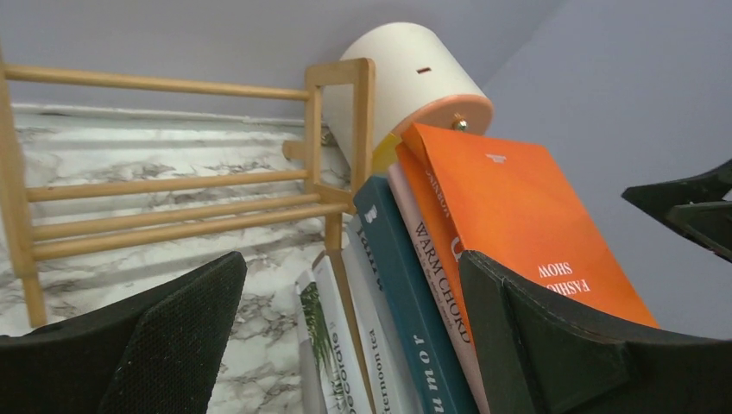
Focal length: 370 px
> What's the depth to the orange book at (518, 216)? [m] Answer in JSON.
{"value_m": 0.305}
> Give the depth of the point at (33, 159) relative to the camera. [m] Answer in JSON.
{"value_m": 0.431}
> What's the z-distance of the point at (484, 366) from the camera? [m] Answer in JSON.
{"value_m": 0.119}
> Estimate the true distance between the point at (315, 388) and the orange book at (518, 216). [m] Answer in JSON.
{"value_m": 0.289}
> Give the depth of the point at (324, 210) relative to the camera. [m] Answer in JSON.
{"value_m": 0.489}
> Can you measure the point at (33, 159) to the point at (123, 209)? [m] Answer in JSON.
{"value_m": 0.111}
> Does the gap between the lens and the point at (123, 209) exceed 0.2 meters? Answer in JSON.
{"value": true}
